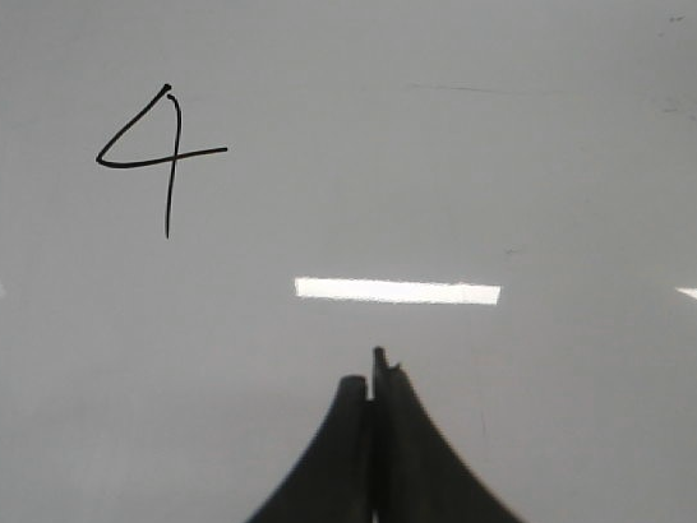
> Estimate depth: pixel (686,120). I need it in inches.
14.4 in
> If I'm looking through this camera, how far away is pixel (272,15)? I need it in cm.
38.0 cm
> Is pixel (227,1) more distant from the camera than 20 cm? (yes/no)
yes
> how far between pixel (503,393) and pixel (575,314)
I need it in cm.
6.0 cm
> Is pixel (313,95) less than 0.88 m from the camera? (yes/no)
yes
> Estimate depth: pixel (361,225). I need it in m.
0.360 m
